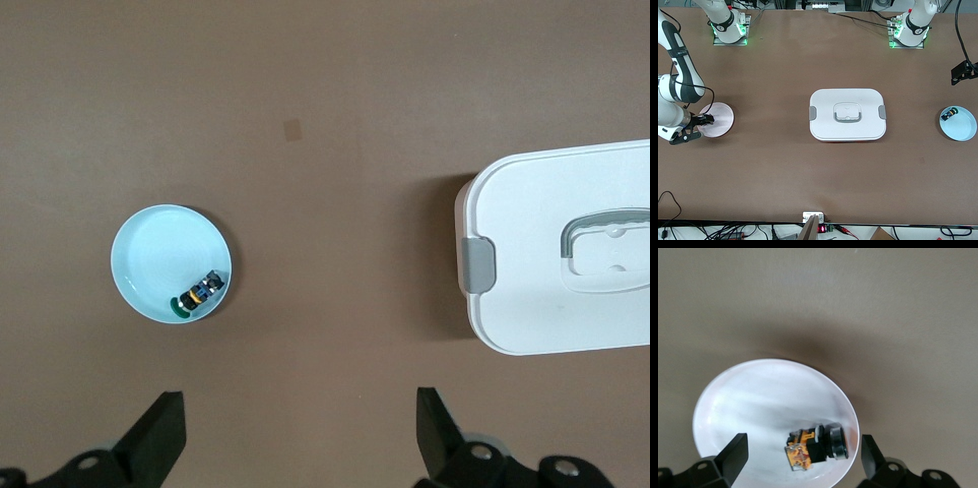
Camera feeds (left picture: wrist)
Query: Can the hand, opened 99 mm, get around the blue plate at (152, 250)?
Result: No.
